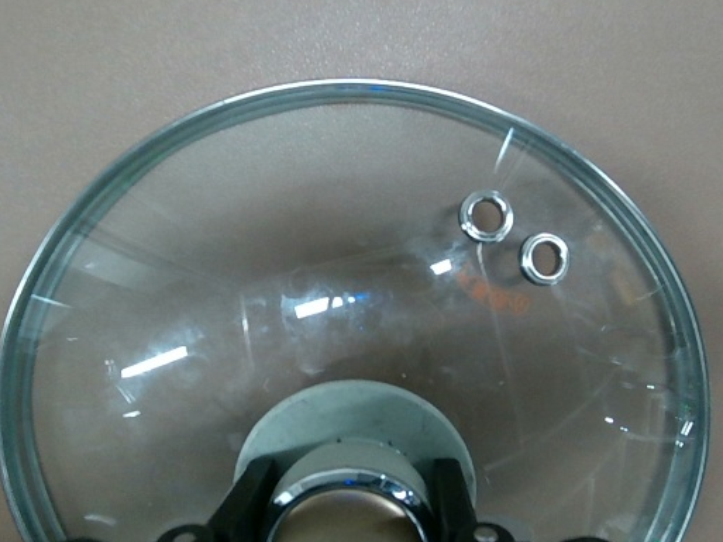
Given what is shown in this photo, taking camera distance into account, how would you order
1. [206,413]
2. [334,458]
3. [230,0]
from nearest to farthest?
[334,458], [230,0], [206,413]

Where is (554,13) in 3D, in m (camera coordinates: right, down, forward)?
(0.060, -0.080, 0.168)

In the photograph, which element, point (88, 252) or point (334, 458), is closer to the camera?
point (334, 458)

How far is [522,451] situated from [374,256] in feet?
0.289

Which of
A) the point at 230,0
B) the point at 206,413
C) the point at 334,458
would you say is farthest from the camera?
the point at 206,413

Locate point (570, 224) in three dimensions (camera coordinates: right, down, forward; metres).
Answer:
(0.069, -0.015, 0.177)

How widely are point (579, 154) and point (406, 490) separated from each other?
0.384ft

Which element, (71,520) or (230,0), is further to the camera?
(71,520)

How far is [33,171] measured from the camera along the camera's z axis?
7.03 inches

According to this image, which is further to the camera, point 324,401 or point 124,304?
point 124,304

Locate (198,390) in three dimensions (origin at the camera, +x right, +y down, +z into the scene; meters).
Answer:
(-0.056, 0.041, 0.189)

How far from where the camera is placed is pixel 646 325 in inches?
7.20

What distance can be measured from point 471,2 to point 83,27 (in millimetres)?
118

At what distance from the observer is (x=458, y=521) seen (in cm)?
12.1

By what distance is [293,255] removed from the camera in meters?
0.180

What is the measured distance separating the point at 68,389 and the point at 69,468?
0.030m

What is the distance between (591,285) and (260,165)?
0.381ft

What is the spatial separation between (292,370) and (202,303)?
0.038 meters

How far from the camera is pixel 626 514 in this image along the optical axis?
0.194 metres

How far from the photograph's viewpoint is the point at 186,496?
0.651 feet

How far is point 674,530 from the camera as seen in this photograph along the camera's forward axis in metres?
0.189

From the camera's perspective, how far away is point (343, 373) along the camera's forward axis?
0.186 metres

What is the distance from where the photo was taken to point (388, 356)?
0.185 m
